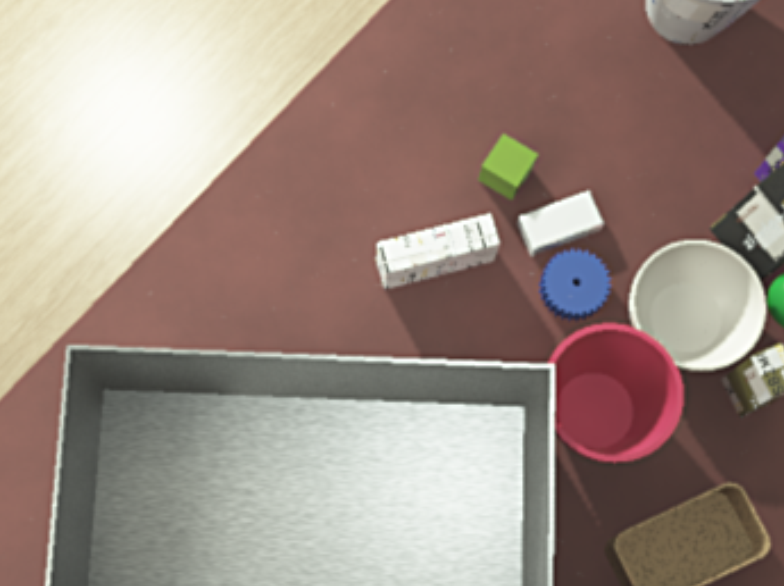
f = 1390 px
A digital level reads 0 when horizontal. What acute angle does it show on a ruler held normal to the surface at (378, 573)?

90 deg

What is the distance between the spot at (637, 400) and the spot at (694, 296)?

8.6 cm

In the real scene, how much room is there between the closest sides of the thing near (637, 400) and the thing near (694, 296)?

0.6 cm

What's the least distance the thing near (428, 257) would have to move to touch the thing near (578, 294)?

3.4 cm

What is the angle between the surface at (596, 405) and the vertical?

90 deg

